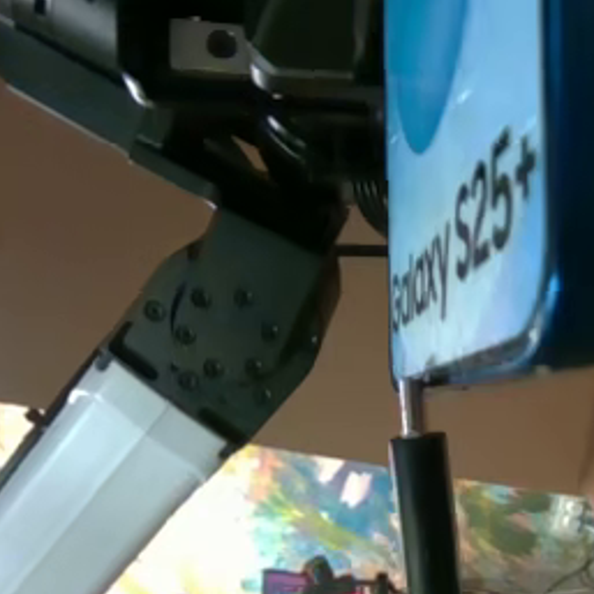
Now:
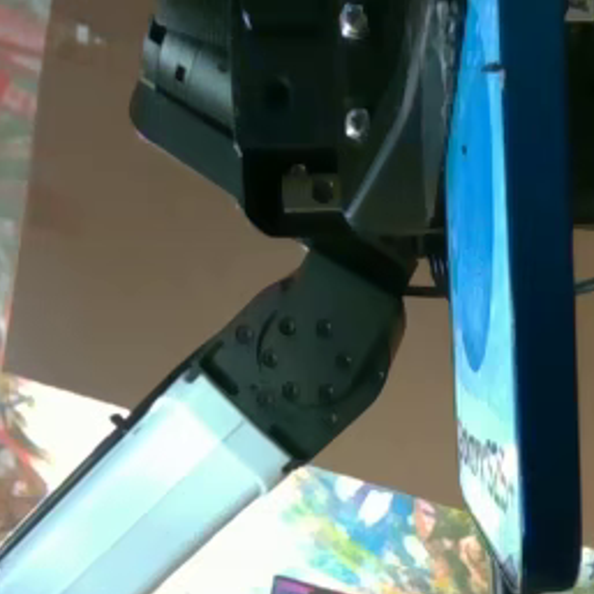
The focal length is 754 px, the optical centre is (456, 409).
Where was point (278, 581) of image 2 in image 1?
[268, 575]
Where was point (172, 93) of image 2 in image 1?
[37, 32]
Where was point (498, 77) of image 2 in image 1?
moved
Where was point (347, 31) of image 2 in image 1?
out of view
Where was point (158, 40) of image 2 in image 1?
out of view
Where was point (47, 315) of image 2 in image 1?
out of view
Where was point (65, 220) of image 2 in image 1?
out of view
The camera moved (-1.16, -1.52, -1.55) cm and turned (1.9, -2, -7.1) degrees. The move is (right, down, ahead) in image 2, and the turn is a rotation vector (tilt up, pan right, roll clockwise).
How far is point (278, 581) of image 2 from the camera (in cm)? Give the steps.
Match in image 1: (268, 575)
Lens distortion: small
With the camera's turn undone = (268, 575) rotated by (-1.9, 2, 7.1) degrees = (274, 577)
Disparity in x = 274 − 278 = -4 px, too small to triangulate
Estimated depth ≈ 247.3 cm
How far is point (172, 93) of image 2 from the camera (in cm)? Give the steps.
Match in image 1: (37, 32)
Lens distortion: small
With the camera's turn undone = (37, 32) rotated by (-1.9, 2, 7.1) degrees = (124, 24)
Disparity in y = 24 − 93 = -69 px
Pixels from centre = 24 − 409 = -385 px
Depth = (focal length × move down − pixels from centre × move ahead) / disparity = (754 × (-1.52) − (-385) × (-1.55)) / (-69) = (-1146.08 − 596.75) / (-69) = -1742.83 / (-69) = 25.3 cm
